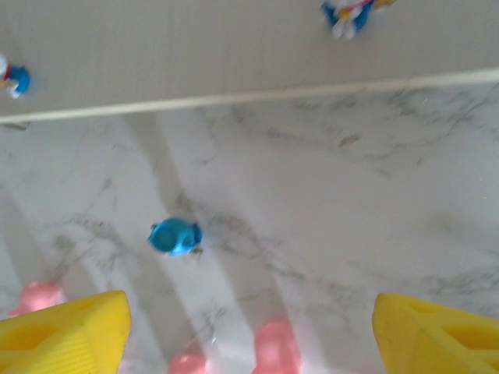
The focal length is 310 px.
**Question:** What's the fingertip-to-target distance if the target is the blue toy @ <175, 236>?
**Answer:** 136 millimeters

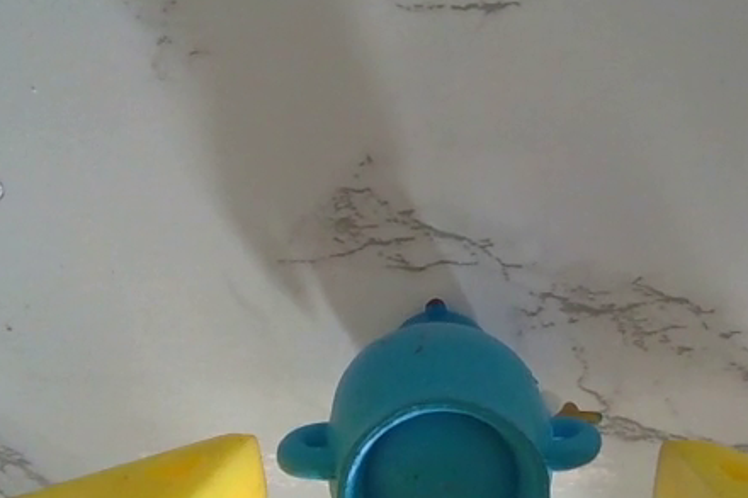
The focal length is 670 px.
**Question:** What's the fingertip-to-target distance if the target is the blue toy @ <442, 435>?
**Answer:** 22 millimeters

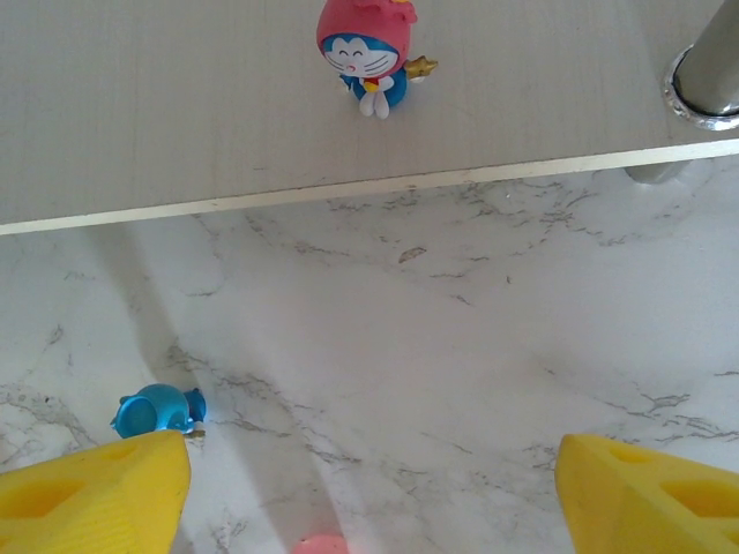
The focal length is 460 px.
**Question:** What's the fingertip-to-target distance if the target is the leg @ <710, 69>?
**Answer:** 140 millimeters

